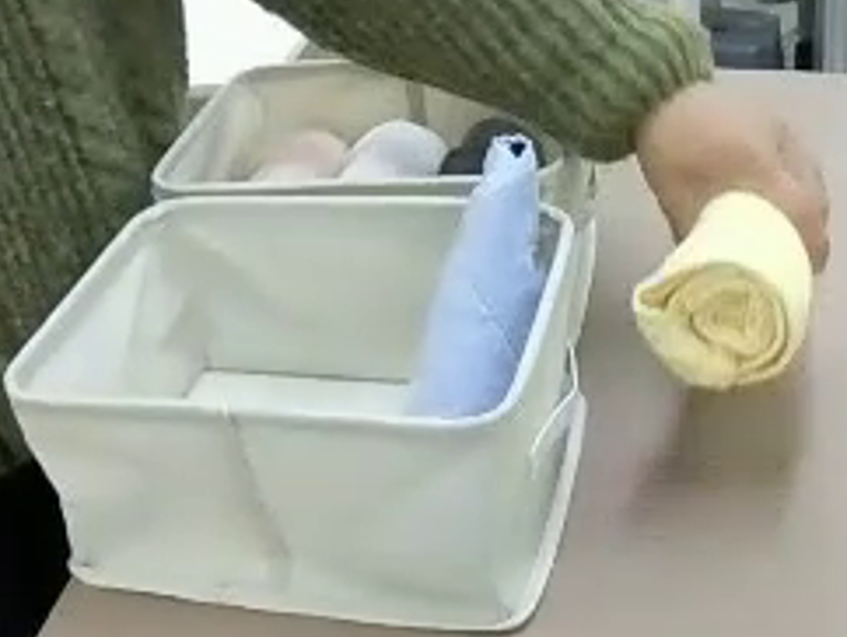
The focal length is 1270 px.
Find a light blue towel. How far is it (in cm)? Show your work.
Location: (491, 285)
Edge pixels: (445, 270), (540, 295)
Size in pixels = √((540 - 445)² + (295 - 270)²) = 98 px
True size ≈ 5.3 cm
Distance from the camera = focal length · true size / size in pixels = 1270 · 5.3 / 98 = 68.7 cm
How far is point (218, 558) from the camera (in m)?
0.693
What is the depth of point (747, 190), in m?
0.723
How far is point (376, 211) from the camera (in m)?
0.777
